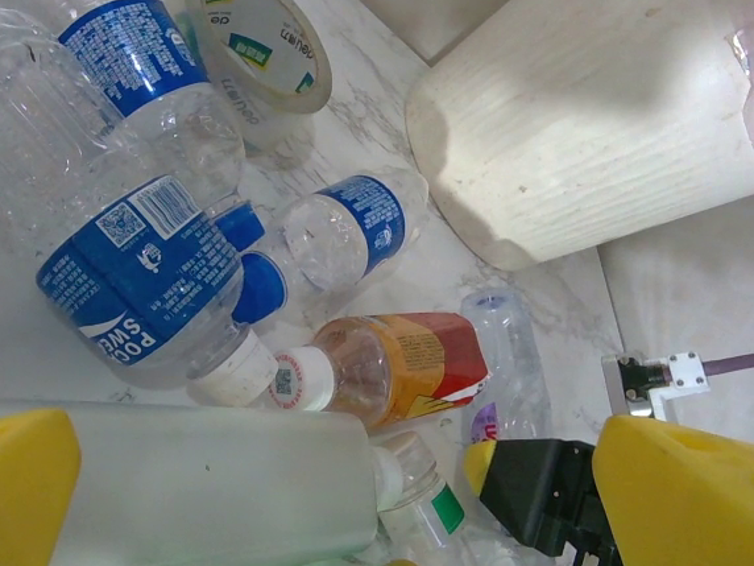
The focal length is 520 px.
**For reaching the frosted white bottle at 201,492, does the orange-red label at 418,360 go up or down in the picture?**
Down.

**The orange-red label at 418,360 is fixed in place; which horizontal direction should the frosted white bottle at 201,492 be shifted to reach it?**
Right.

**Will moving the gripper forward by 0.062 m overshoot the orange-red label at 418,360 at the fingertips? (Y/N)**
N.

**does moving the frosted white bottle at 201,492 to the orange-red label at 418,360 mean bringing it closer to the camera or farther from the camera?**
Farther.

